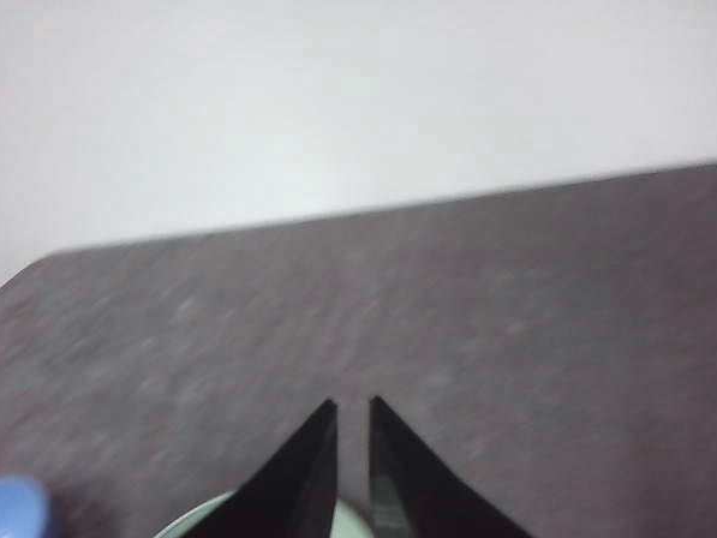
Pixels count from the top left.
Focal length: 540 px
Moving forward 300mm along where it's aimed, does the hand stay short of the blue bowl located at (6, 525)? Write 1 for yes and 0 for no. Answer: 0
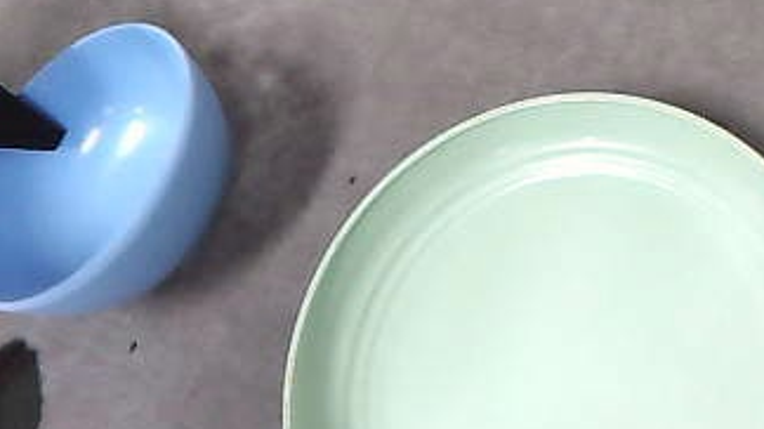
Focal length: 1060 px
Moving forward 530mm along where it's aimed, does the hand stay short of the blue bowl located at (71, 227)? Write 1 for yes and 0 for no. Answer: 0
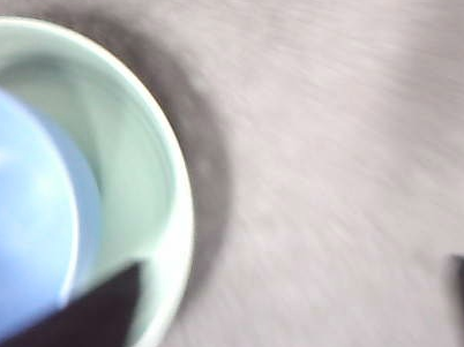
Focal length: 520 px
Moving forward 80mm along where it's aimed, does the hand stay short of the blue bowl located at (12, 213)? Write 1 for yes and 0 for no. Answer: 1
